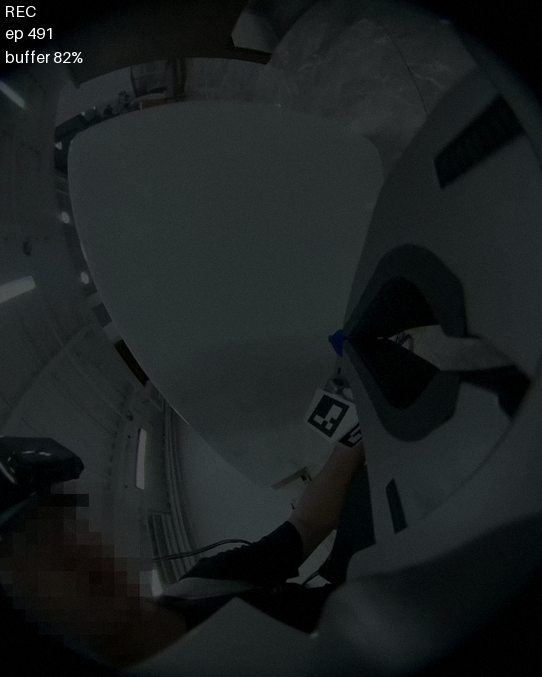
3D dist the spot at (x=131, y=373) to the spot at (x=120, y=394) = 0.54 m
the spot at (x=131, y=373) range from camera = 3.02 m
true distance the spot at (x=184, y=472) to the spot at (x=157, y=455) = 0.76 m
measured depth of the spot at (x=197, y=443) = 3.47 m
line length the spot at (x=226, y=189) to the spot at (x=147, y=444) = 4.51 m
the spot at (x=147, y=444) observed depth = 2.73 m
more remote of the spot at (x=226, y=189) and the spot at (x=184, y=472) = the spot at (x=184, y=472)
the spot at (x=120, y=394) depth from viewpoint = 2.65 m
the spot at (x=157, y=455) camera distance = 2.83 m
